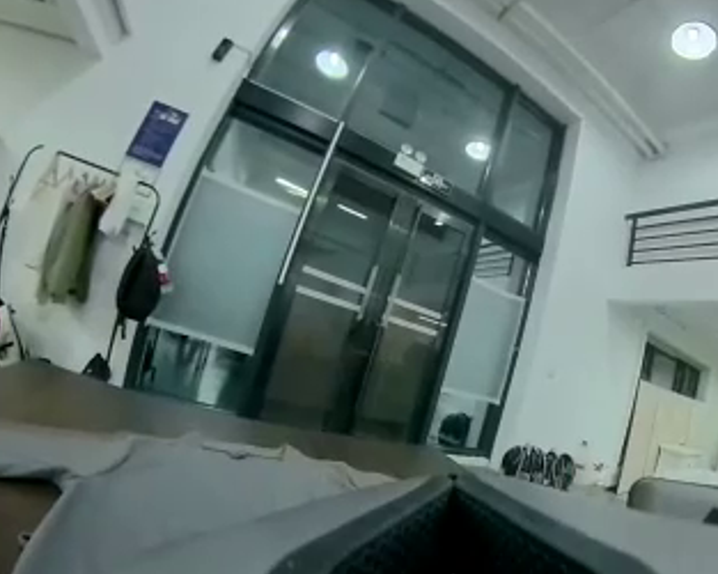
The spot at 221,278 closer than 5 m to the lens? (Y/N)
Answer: Y
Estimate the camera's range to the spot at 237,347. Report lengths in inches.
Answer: roughly 106.6 in
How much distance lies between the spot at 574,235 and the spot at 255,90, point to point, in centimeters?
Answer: roughly 346.5 cm
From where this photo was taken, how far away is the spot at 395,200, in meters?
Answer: roughly 3.088 m
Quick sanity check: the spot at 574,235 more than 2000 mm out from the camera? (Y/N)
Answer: Y
